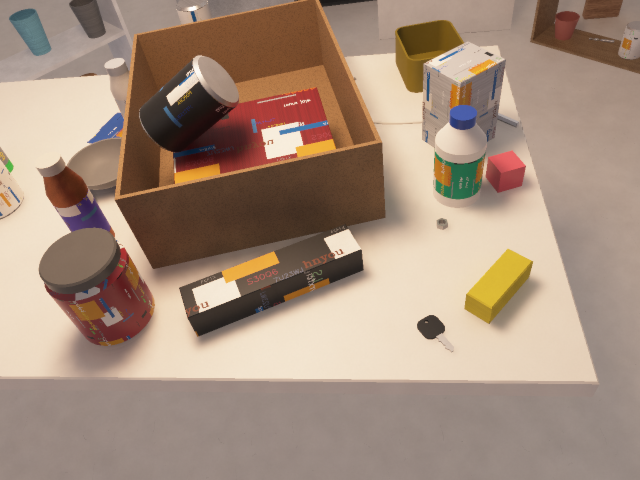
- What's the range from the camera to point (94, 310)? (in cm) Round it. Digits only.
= 55
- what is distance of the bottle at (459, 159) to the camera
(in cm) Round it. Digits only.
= 62
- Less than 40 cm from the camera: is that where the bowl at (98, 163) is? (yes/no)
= No.
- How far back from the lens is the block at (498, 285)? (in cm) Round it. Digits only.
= 55
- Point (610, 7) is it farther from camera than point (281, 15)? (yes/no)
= Yes.
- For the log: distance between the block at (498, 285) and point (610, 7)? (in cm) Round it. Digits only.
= 203
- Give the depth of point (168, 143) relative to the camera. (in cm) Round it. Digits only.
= 67
